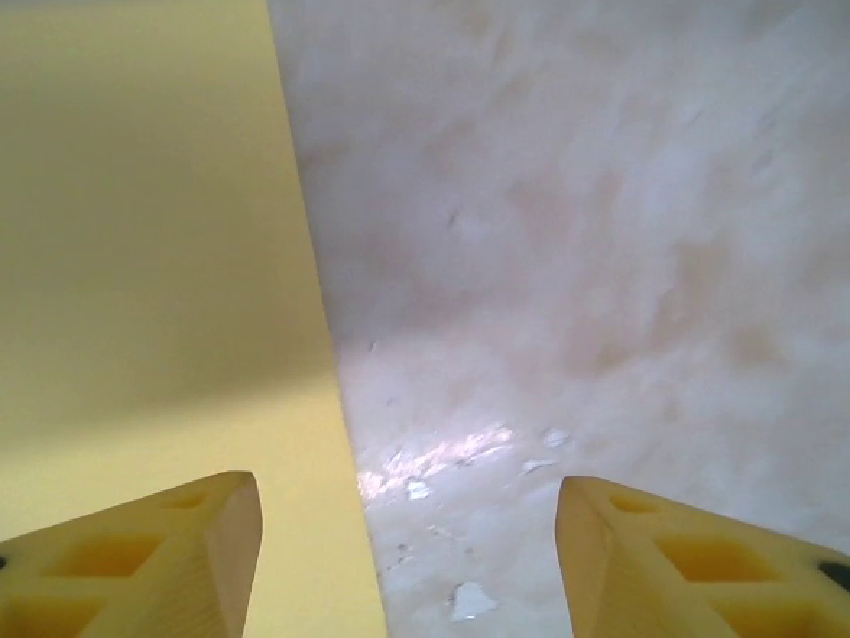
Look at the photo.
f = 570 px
left or right of the jaws: the small white fleck @ column 473, row 602
(A) left
(B) right
(B) right

If I wanted my jaws lined up with the yellow paper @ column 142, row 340, how far would I slide sideways?
(A) 66 mm right
(B) 66 mm left
(B) 66 mm left

Along the approach axis only, how far from the fingertips to the yellow paper?
(A) 110 mm
(B) 52 mm
(C) 25 mm
(B) 52 mm

